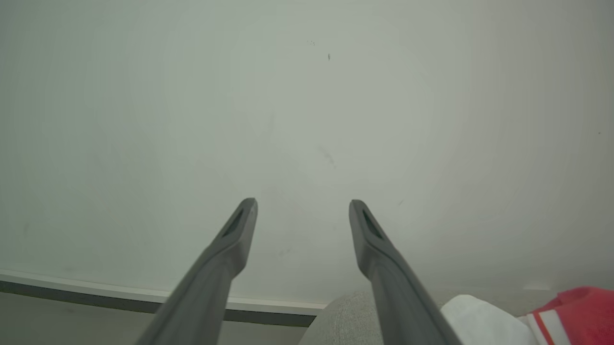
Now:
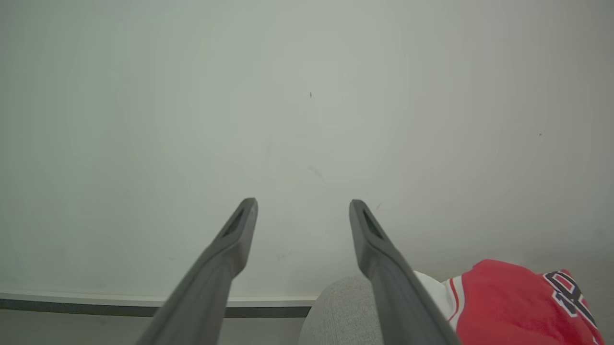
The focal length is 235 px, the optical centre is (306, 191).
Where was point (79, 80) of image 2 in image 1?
[60, 18]
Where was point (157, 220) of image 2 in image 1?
[138, 198]
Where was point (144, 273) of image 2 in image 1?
[120, 259]
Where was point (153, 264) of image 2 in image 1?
[131, 250]
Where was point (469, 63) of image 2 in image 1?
[537, 39]
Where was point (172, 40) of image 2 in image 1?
out of view
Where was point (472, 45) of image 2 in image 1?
[543, 17]
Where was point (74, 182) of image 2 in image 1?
[46, 143]
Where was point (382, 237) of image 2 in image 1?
on the gripper
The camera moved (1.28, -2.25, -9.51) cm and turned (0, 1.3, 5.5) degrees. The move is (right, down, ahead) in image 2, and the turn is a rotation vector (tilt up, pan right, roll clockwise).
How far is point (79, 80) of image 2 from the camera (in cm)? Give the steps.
Match in image 1: (60, 18)
Lens distortion: too large to triangulate
Estimated depth ≈ 42.1 cm
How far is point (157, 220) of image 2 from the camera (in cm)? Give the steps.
Match in image 1: (138, 198)
Lens distortion: small
Without the rotation = (138, 198) rotated by (0, -1.3, -5.5) degrees = (131, 215)
Disparity in x = 131 - 157 = -26 px
Pixels from centre = 131 - 306 = -175 px
Depth = (focal length · move right - pixels from centre · move ahead) / disparity = (235 · 1.28 - (-175) · (-9.51)) / (-26) = (300.8 - 1664.25) / (-26) = -1363.45 / (-26) = 52.4 cm
